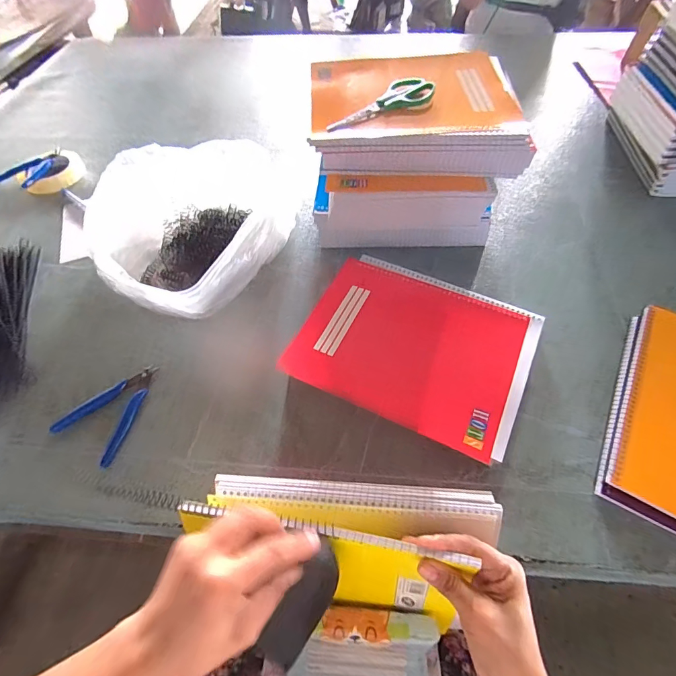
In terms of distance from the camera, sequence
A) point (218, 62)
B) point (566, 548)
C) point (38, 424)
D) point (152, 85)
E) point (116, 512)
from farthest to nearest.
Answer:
1. point (218, 62)
2. point (152, 85)
3. point (38, 424)
4. point (116, 512)
5. point (566, 548)

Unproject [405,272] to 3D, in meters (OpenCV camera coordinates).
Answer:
(0.093, -0.091, 0.534)

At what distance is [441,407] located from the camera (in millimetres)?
409

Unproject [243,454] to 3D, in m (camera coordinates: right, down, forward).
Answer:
(-0.102, 0.126, 0.418)

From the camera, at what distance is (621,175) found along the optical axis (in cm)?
67.2

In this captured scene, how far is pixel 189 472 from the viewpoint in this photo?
41.7 cm

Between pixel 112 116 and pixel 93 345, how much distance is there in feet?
2.185

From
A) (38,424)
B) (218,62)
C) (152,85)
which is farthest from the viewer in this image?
(218,62)

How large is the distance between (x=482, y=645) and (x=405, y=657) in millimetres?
188

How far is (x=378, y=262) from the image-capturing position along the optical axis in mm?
545

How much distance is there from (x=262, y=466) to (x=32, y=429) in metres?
0.275

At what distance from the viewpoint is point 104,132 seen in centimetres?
83.7

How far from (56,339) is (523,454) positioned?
1.949ft

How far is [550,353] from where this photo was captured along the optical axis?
1.544 feet

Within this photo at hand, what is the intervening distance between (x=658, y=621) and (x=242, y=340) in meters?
1.280

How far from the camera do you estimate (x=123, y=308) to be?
21.37 inches

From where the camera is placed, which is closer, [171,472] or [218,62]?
[171,472]

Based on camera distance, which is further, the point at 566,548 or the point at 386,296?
the point at 386,296

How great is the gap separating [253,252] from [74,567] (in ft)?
4.140

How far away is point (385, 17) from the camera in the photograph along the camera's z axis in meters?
2.184

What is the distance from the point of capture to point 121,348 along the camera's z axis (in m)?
0.508

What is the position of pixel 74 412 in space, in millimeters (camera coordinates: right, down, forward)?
(-305, 87, 447)

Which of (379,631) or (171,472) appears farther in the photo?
(171,472)
